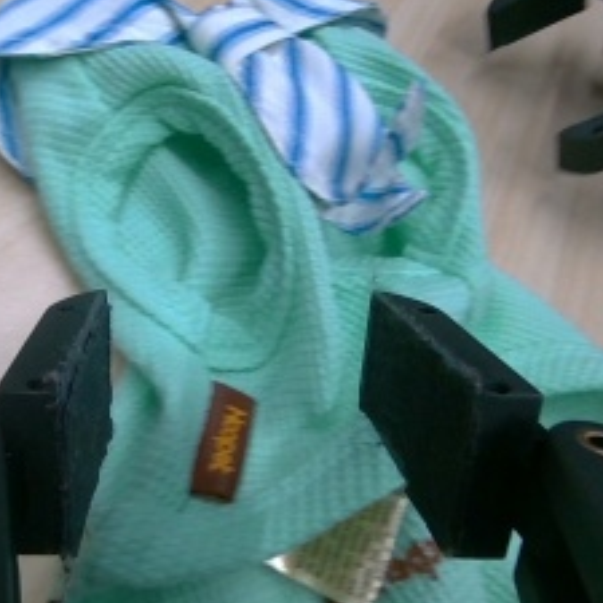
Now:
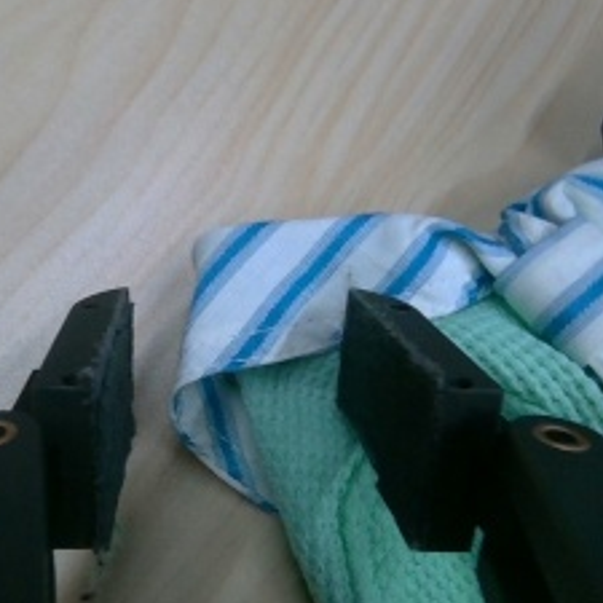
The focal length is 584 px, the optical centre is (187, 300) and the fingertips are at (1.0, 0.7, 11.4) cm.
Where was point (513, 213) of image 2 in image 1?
[215, 6]
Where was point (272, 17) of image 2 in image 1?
out of view
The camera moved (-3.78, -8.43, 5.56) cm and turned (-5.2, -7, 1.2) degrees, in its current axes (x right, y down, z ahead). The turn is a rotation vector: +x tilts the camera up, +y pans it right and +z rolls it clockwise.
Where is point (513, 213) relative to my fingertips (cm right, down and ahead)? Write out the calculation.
In image 1: (215, 6)
Lens distortion: small
With the camera's turn undone = (215, 6) rotated by (5.2, 7, -1.2) degrees = (284, -70)
Parallax in y = -70 − 213 = -283 px
Pixels from centre = -70 − 300 = -370 px
Depth = (focal length × move down − pixels from centre × move ahead) ÷ parallax = (584 × (-8.43) − (-370) × 5.56) ÷ (-283) = (-4923.12 − (-2057.2)) ÷ (-283) = -2865.92 ÷ (-283) = 10.1 cm
Right of the camera = (x − centre x) × depth ÷ focal length = (513 − 187) × 10.1 ÷ 584 = 5.6 cm
Down from the camera = (y − centre y) × depth ÷ focal length = (213 − 300) × 10.1 ÷ 584 = -1.5 cm
From the fingertips = (right, down, depth) − fingertips = (5.6, -1.5, 10.1) − (1.0, 0.7, 11.4) = (4.6, -2.2, -1.3) cm
Between the fingers? no
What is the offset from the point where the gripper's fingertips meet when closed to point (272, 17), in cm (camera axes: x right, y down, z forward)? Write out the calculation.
In image 1: out of view, so can't triangulate
Depth ≈ 16.9 cm
Right of the camera = (x − centre x) × depth ÷ focal length = (272 − 187) × 16.9 ÷ 584 = 2.5 cm
Down from the camera = (y − centre y) × depth ÷ focal length = (17 − 300) × 16.9 ÷ 584 = -8.2 cm
From the fingertips = (right, down, depth) − fingertips = (2.5, -8.2, 16.9) − (1.0, 0.7, 11.4) = (1.5, -8.9, 5.5) cm
Between the fingers? no
